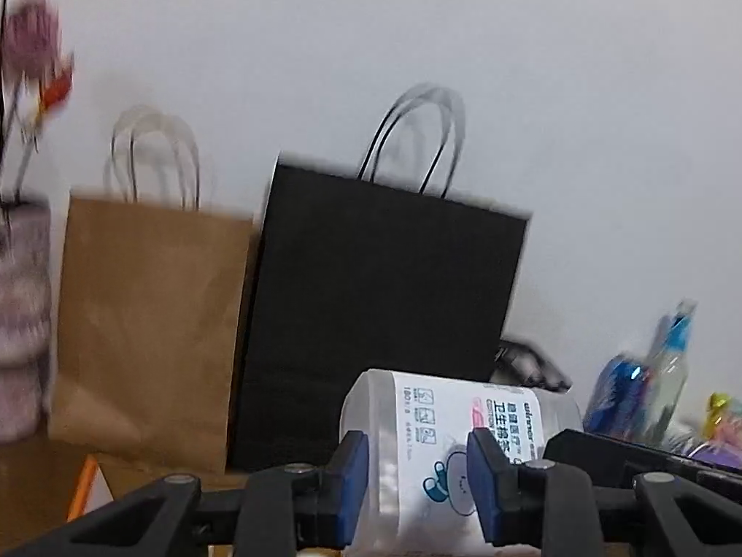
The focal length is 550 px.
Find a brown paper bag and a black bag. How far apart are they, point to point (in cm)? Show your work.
Brown paper bag: pixel (154, 279), depth ≈ 49.6 cm
Black bag: pixel (369, 276), depth ≈ 51.7 cm
Gap in the image plane ≈ 21.6 cm
Depth gap = 51.7 − 49.6 = 2.1 cm
Distance = √(gap in the image plane² + depth gap²) = √(21.6² + 2.1²) = 21.7 cm
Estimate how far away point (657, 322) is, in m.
0.785
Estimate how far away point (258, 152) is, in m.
0.553
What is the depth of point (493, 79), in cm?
61.1
